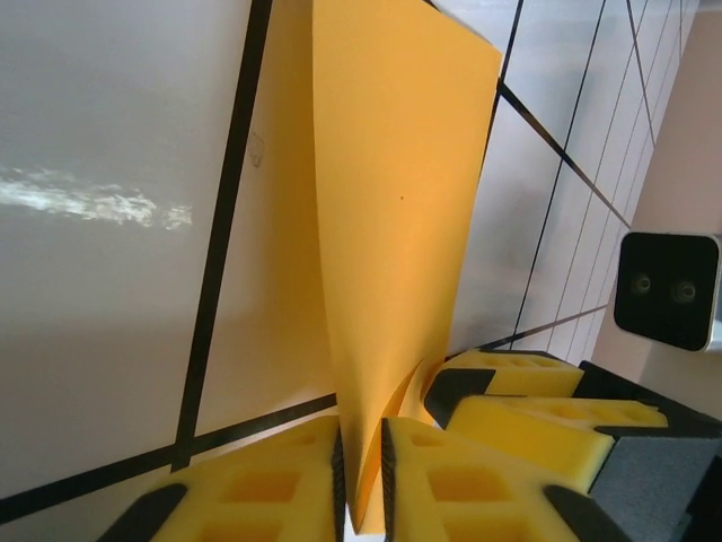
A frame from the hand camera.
Prompt: What's the camera depth reading for the spot at (276, 158)?
Response: 8.2 cm

Prompt: What's the camera depth reading for the spot at (511, 447)?
Response: 12.0 cm

Prompt: What's the camera depth reading for the spot at (483, 426)?
Response: 12.6 cm

Prompt: What's the camera depth reading for the spot at (160, 70)?
Response: 6.1 cm

Prompt: What's the camera depth reading for the spot at (570, 366)?
Response: 17.3 cm

Prompt: What's the camera depth reading for the spot at (292, 503)?
Response: 6.0 cm

Prompt: distance camera the spot at (519, 51)
Response: 15.4 cm

Prompt: How much distance lies between the spot at (292, 503) and the spot at (519, 51), point to point?
Response: 15.7 cm

